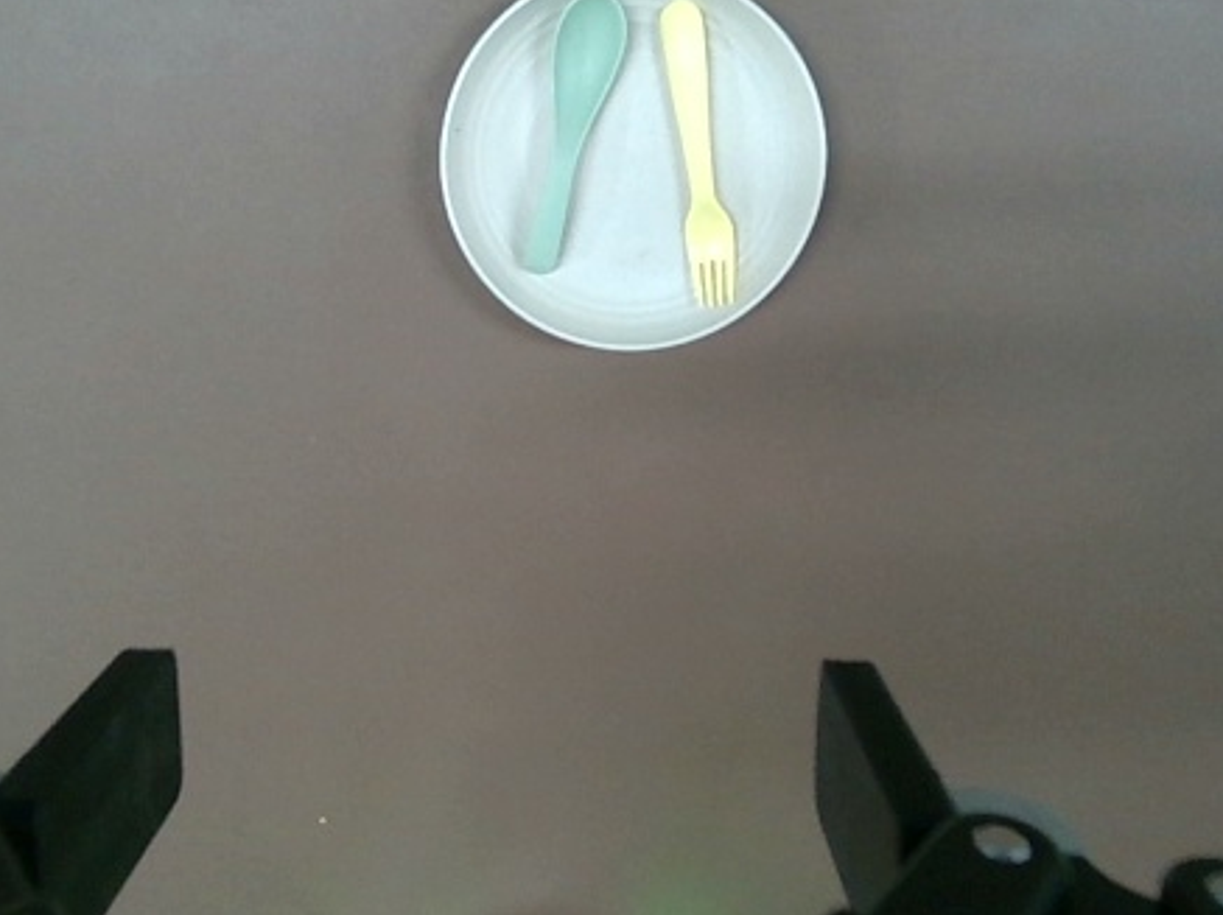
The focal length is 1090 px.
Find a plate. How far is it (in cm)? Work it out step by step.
Location: (619, 286)
Endpoints: (440, 156), (824, 156)
Apparent size = 824 − 440 = 384 px
Real size ≈ 20.1 cm
Distance = focal length × real size ÷ apparent size = 1090 × 20.1 ÷ 384 = 57.1 cm
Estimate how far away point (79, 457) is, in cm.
60.3
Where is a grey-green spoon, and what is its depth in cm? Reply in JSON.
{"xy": [594, 26], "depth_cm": 55.3}
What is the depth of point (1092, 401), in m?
0.616
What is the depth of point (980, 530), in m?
0.630
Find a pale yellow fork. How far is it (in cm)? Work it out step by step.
Location: (712, 250)
Endpoints: (676, 2), (719, 304)
Apparent size = √((719 − 676)² + (304 − 2)²) = 305 px
Real size ≈ 16.0 cm
Distance = focal length × real size ÷ apparent size = 1090 × 16.0 ÷ 305 = 57.2 cm
